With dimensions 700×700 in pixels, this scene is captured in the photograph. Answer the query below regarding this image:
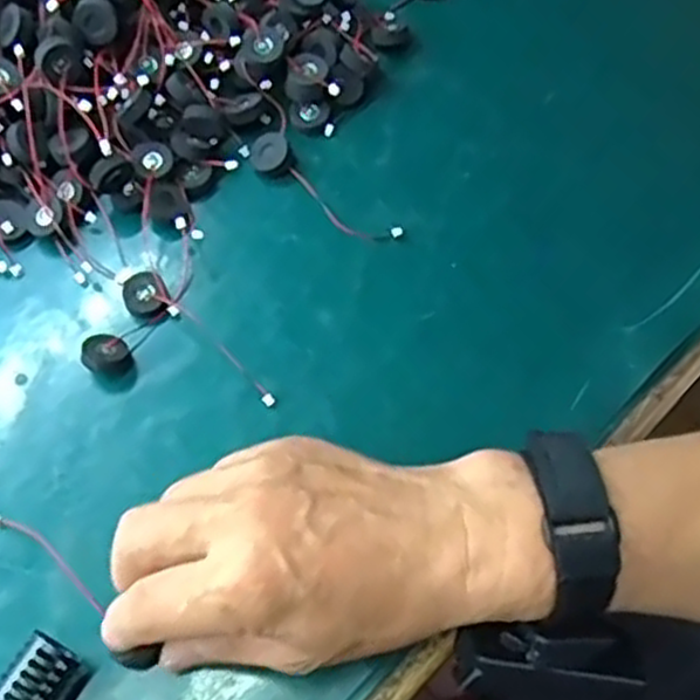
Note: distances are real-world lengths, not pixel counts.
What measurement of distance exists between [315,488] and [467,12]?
1.040ft

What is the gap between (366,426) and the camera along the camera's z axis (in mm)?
398

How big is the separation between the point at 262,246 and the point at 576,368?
16.3 centimetres

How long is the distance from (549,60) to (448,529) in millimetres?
301

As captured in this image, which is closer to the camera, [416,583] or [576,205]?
[416,583]

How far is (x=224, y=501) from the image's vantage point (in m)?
0.305

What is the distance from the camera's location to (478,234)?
441 mm

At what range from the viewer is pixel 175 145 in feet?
1.424

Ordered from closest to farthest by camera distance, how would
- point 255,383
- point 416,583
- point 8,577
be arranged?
point 416,583, point 8,577, point 255,383

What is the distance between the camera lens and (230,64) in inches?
17.69

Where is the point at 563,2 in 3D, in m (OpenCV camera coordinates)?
(0.122, -0.199, 0.502)

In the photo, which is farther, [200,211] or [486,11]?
[486,11]

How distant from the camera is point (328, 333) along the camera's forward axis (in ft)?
1.360

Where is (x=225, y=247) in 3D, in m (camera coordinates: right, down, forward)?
(-0.062, -0.051, 0.428)

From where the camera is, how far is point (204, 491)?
319 millimetres

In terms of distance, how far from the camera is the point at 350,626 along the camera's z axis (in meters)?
0.300

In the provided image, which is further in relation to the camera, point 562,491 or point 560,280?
point 560,280

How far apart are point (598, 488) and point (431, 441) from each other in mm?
99

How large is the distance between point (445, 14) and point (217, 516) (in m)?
0.333

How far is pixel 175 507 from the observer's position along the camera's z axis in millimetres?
313

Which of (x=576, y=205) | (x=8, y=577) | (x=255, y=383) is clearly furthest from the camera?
(x=576, y=205)

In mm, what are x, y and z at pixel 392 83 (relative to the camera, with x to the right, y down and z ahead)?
(23, -146, 477)

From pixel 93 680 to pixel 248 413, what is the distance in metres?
0.129
